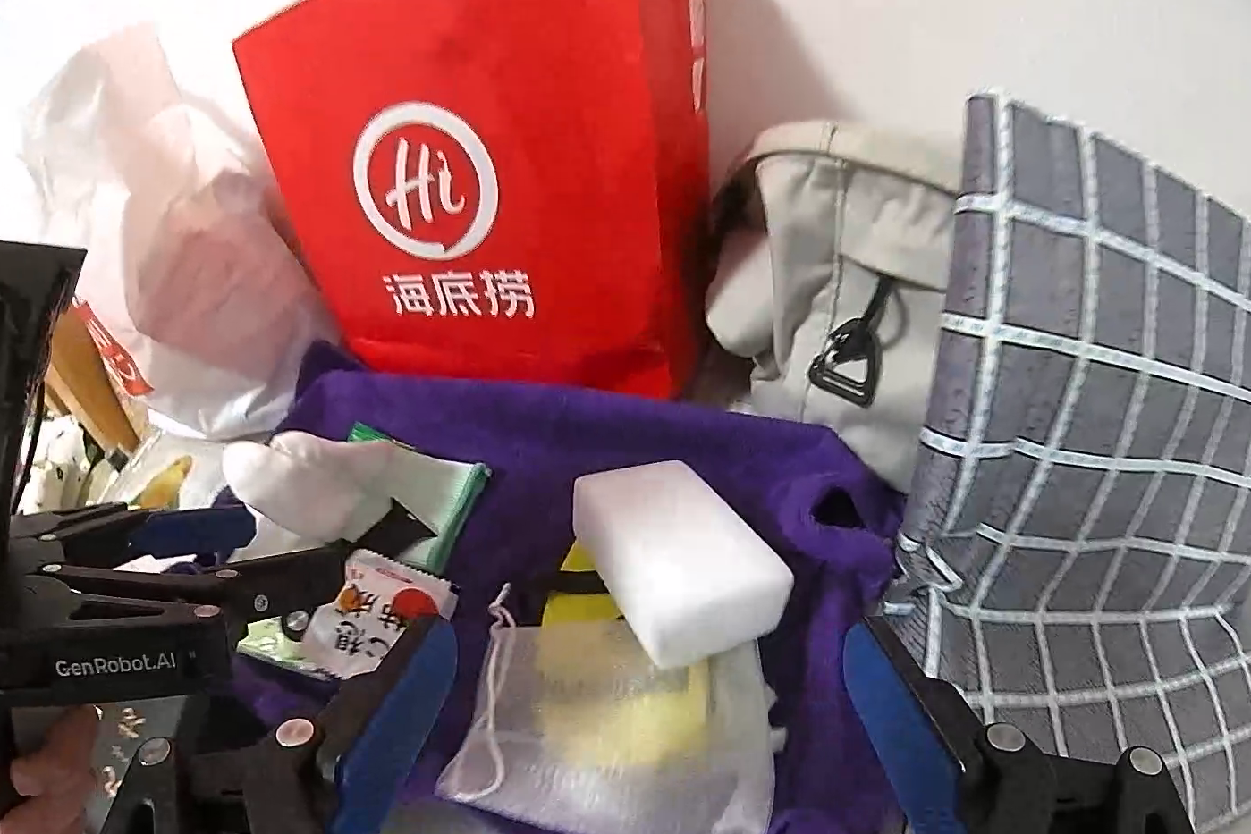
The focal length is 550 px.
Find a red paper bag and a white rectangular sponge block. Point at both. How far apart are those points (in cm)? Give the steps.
Red paper bag: at (497, 160), depth ≈ 20.6 cm
White rectangular sponge block: at (680, 558), depth ≈ 18.5 cm
Gap across the image ≈ 18.2 cm
Depth gap = 20.6 - 18.5 = 2.1 cm
Distance = √(gap across the image² + depth gap²) = √(18.2² + 2.1²) = 18.3 cm
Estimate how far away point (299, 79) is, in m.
0.179
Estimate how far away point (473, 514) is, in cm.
28.1
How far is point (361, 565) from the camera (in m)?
0.231
